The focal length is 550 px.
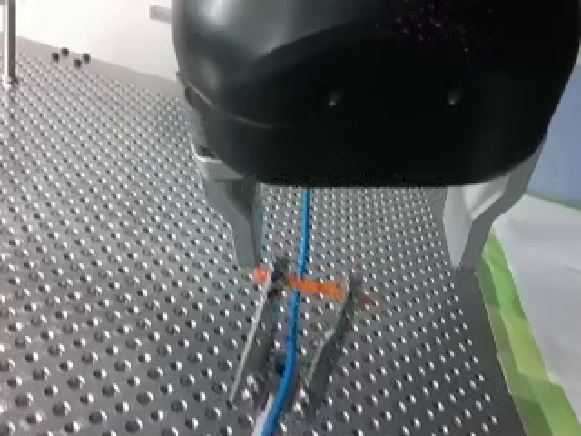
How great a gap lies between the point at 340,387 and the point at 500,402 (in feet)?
0.41

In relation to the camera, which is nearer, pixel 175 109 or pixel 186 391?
pixel 186 391

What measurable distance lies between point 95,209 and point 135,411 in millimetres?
217

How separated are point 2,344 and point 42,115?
341 millimetres

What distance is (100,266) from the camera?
0.41m

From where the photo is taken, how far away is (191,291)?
41.6 cm

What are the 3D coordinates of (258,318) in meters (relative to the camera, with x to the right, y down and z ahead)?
(-0.010, 0.033, 0.181)

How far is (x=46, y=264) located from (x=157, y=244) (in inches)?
3.31

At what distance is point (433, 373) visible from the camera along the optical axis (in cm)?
40.4

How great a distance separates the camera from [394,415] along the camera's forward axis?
35.9 centimetres

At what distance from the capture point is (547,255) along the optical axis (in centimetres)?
64.9

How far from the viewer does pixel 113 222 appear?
1.536 feet

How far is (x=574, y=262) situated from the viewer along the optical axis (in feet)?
2.16

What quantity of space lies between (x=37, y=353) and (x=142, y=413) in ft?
0.25

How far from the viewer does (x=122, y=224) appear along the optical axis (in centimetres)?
47.2

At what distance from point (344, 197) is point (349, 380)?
11.28 inches

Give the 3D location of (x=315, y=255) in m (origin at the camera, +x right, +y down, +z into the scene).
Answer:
(0.023, 0.034, 0.505)

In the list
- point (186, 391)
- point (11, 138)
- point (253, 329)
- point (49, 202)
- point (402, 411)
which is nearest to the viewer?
point (253, 329)

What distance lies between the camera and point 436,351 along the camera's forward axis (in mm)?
428

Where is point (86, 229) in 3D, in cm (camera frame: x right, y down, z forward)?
(-16.4, 1.0, 45.2)

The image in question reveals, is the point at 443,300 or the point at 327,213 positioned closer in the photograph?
the point at 443,300

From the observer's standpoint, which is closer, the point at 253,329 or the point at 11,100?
the point at 253,329

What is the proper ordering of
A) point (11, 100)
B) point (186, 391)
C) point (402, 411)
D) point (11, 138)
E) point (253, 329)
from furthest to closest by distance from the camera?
point (11, 100), point (11, 138), point (402, 411), point (186, 391), point (253, 329)
